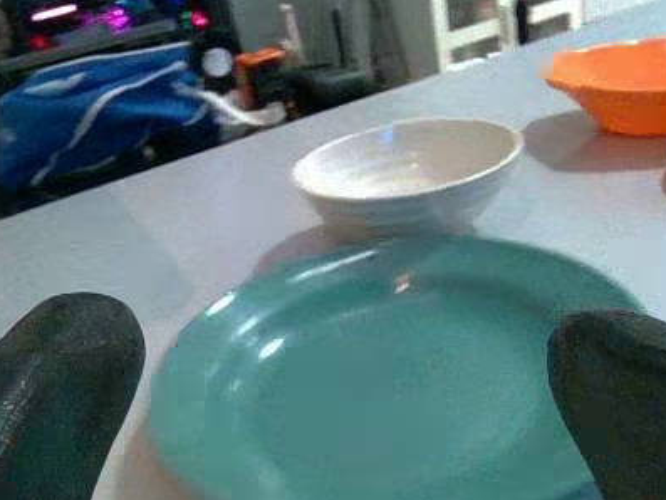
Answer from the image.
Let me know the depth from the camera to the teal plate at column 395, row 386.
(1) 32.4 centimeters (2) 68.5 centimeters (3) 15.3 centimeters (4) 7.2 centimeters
(1) 32.4 centimeters
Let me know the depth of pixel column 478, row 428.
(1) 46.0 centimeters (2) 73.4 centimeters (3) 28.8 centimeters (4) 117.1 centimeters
(3) 28.8 centimeters
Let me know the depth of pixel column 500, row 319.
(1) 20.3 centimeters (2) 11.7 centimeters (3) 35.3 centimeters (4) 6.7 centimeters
(3) 35.3 centimeters
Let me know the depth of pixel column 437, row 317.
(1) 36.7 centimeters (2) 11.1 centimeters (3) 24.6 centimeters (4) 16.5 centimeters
(1) 36.7 centimeters
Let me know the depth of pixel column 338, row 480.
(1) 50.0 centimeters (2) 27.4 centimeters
(2) 27.4 centimeters
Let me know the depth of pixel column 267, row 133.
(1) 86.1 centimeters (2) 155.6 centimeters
(1) 86.1 centimeters
